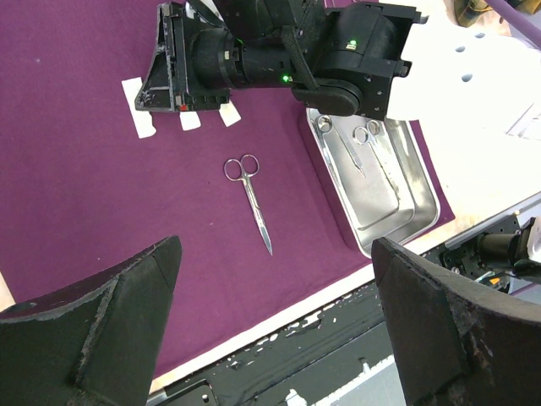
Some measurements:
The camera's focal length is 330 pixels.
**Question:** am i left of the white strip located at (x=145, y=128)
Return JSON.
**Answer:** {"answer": false}

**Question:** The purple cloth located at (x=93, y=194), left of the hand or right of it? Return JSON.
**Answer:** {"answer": "left"}

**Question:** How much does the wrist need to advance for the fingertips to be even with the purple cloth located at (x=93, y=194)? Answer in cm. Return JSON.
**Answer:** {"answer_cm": 16.9}

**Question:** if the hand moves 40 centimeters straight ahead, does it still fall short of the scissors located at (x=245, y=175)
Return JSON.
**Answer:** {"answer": false}

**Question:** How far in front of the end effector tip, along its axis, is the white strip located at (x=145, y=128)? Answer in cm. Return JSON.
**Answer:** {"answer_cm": 24.5}

